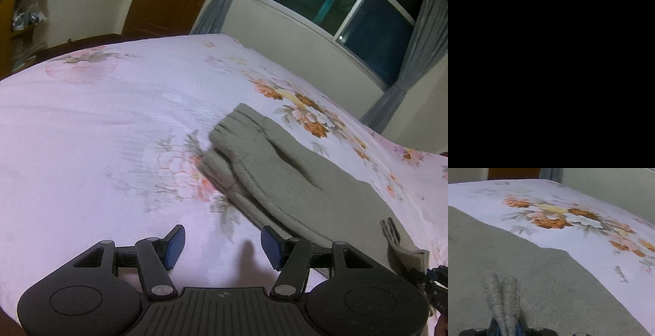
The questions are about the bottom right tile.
Operator: between the spot at (494, 241) and the grey pants at (466, 264) which is further from camera
Answer in a sentence.
Robot: When the spot at (494, 241) and the grey pants at (466, 264) are compared by camera distance, the farther is the spot at (494, 241).
Operator: camera to the spot at (616, 185) distance pls
Answer in a sentence.
Robot: In this image, the depth of the spot at (616, 185) is roughly 178.2 cm.
Operator: From this vantage point, how far off is the spot at (580, 282)? Answer in a sentence.
Robot: The spot at (580, 282) sits 27.5 cm from the camera.
